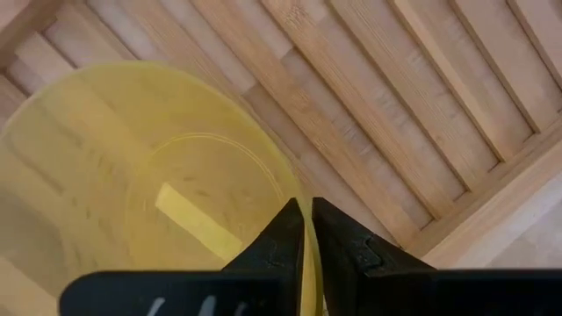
The axial distance from the jaws to the translucent yellow bowl located at (149,181) is 3.4 cm.
Relative to the jaws, the side-to-side position of the translucent yellow bowl located at (149,181) is 7.8 cm left.
